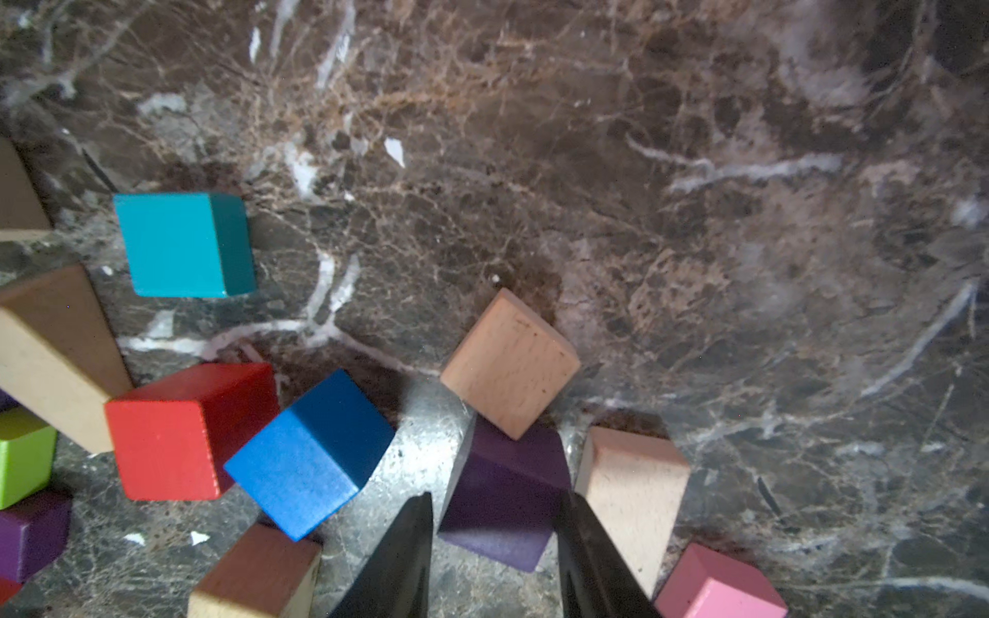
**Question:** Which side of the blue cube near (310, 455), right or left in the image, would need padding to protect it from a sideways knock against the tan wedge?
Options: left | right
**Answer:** right

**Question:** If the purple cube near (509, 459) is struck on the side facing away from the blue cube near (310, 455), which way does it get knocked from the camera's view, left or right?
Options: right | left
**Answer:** left

